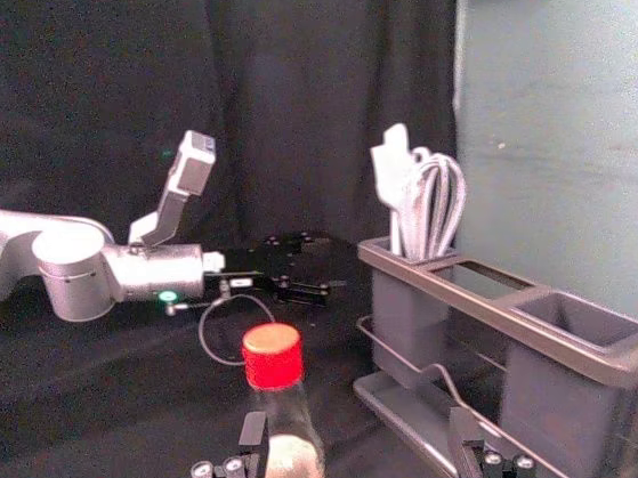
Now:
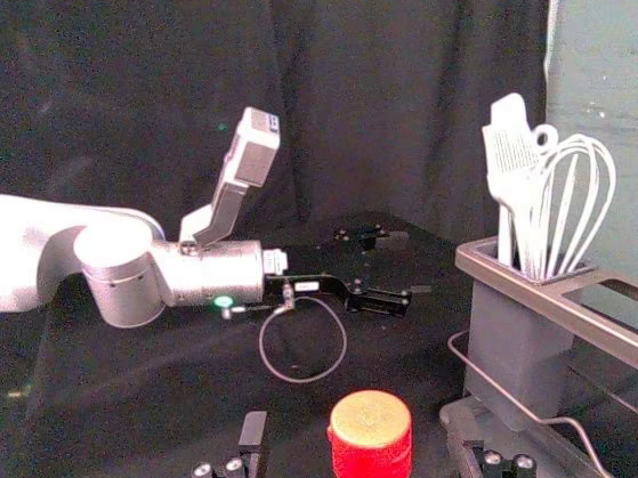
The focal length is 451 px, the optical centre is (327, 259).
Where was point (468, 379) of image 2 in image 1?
[375, 354]
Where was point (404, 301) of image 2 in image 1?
[323, 293]
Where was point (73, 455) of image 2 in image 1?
[25, 439]
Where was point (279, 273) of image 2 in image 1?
[216, 271]
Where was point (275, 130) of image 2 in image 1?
[211, 149]
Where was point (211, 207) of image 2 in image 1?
[157, 213]
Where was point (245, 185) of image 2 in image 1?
[187, 193]
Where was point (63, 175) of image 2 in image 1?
[8, 193]
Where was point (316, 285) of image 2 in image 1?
[249, 282]
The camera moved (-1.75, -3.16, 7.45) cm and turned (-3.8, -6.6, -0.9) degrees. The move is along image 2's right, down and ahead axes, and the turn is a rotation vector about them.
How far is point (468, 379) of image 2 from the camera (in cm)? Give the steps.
In image 1: (375, 354)
Lens distortion: small
Corrected for the turn = (375, 354) rotated by (3.8, 6.6, 0.9) degrees = (426, 326)
Parallax in y = 326 - 379 = -53 px
Pixels from centre = 326 - 259 = 67 px
Depth = (focal length * move down - pixels from centre * move ahead) / parallax = (451 * (-3.16) - 67 * 7.45) / (-53) = (-1425.16 - 499.15) / (-53) = -1924.31 / (-53) = 36.3 cm
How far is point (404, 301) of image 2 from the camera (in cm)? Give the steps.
In image 1: (323, 293)
Lens distortion: small
Corrected for the turn = (323, 293) rotated by (3.8, 6.6, 0.9) degrees = (375, 263)
Parallax in y = 263 - 301 = -38 px
Pixels from centre = 263 - 259 = 4 px
Depth = (focal length * move down - pixels from centre * move ahead) / parallax = (451 * (-3.16) - 4 * 7.45) / (-38) = (-1425.16 - 29.8) / (-38) = -1454.96 / (-38) = 38.3 cm
